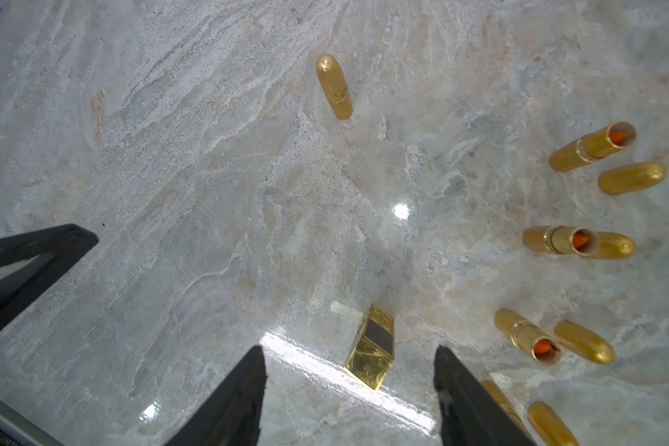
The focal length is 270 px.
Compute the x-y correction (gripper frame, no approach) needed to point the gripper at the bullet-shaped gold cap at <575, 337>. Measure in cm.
right: 15.6 cm and down: 7.3 cm

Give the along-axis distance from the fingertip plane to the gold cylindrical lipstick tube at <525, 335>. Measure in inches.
2.2 in

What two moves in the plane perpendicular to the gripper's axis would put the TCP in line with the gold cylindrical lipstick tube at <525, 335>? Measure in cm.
right: 10.9 cm and down: 5.7 cm

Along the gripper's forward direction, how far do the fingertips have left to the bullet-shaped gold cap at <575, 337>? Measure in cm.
6.9 cm

